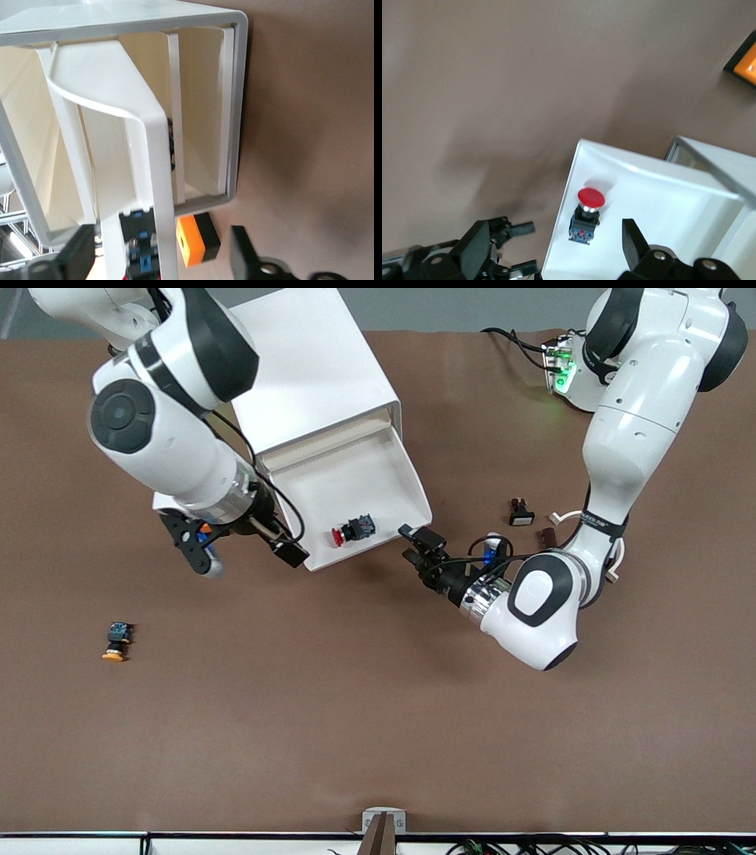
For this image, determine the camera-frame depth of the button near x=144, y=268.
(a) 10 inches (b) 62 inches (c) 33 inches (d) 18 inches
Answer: a
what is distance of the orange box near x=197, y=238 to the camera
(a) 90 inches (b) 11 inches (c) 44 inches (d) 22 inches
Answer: d
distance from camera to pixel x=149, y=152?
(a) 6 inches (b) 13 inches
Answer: a
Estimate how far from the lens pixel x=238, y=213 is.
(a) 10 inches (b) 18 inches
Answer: b
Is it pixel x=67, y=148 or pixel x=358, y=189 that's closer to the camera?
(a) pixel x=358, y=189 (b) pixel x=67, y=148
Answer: a
